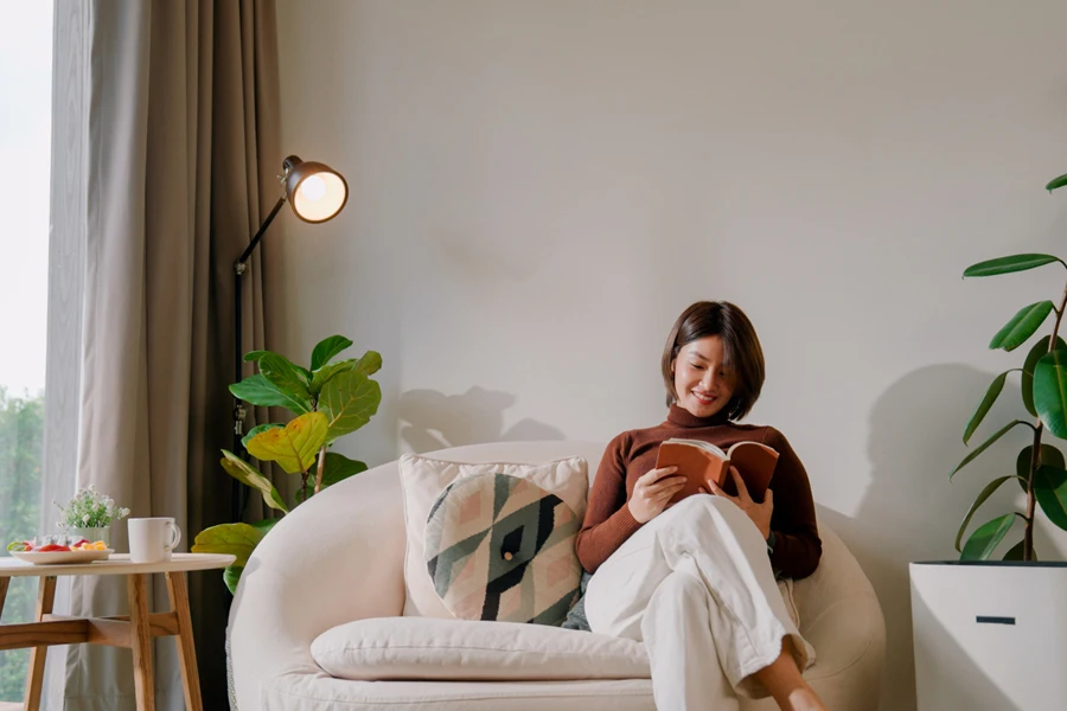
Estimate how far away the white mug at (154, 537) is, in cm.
163.8
